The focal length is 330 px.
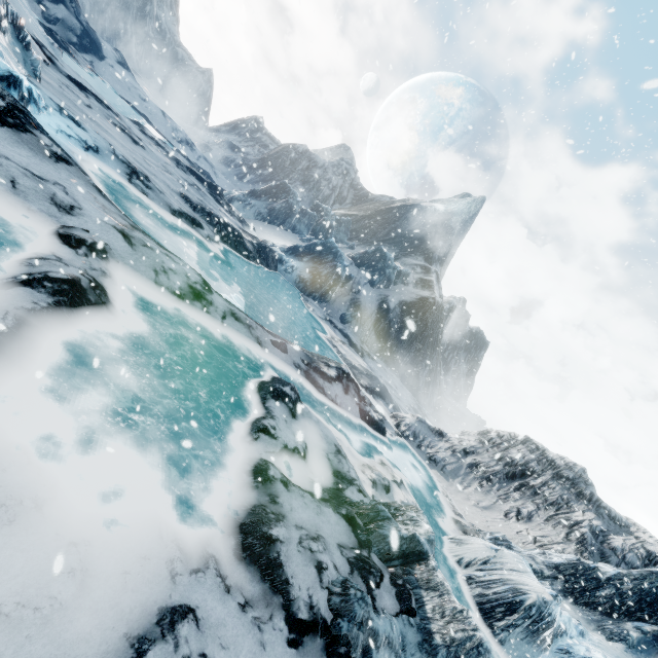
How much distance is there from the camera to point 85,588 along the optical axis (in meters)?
2.69

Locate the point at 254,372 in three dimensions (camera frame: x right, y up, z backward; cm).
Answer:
(-204, -119, -899)

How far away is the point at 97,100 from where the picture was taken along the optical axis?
1953cm

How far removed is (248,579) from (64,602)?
184 centimetres

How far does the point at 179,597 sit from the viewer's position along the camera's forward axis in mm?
3064

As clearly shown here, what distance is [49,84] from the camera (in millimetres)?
14891

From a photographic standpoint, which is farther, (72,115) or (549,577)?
(72,115)

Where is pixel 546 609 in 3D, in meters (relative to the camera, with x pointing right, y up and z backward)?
(5.21, -6.71, -7.88)

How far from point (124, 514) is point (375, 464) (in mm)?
7824

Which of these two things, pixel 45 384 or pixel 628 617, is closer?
pixel 45 384

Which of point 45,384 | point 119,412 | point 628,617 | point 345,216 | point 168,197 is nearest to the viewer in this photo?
point 45,384

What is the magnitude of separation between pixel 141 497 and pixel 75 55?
52937 mm

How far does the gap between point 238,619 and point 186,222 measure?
1576 centimetres

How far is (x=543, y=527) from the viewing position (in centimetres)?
1420

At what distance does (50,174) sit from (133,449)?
6.94 metres

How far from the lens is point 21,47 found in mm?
12672

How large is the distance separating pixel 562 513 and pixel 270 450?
51.1ft

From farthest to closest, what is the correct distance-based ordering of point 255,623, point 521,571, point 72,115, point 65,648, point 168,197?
point 168,197, point 72,115, point 521,571, point 255,623, point 65,648

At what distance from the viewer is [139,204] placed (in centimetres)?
1259

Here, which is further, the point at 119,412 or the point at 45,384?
the point at 119,412

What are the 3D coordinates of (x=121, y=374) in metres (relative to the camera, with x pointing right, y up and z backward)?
(-3.23, -0.71, -5.13)

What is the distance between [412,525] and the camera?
606 centimetres

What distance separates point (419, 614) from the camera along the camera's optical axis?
4.62m
